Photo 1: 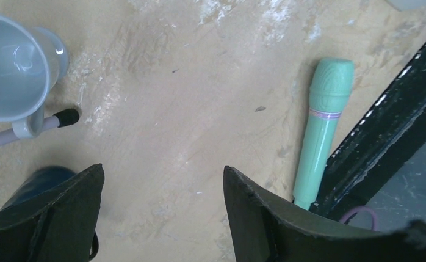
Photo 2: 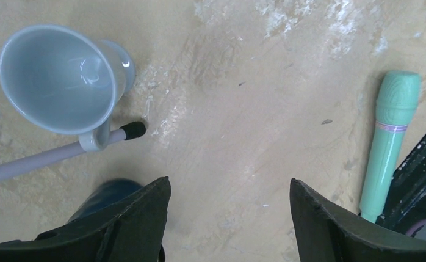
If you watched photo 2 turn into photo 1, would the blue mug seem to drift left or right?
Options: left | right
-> left
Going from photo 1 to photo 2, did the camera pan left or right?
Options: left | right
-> left
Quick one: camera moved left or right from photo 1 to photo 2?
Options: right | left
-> left
